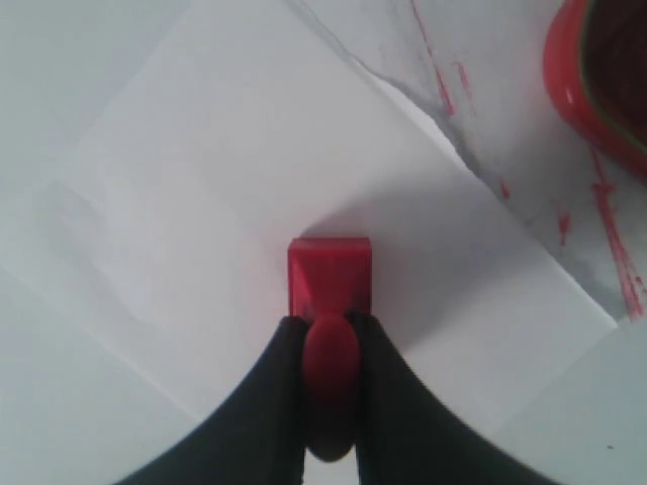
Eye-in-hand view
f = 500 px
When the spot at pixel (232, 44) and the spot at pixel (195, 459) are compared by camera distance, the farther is the spot at pixel (232, 44).
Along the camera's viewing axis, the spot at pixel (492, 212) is 4.8 inches out.
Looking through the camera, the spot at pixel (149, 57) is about 4.6 inches away.
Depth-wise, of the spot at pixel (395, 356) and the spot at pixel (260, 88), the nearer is the spot at pixel (395, 356).
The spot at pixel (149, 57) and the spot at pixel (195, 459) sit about 3.5 inches from each other.
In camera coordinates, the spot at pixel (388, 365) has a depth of 3.6 inches.
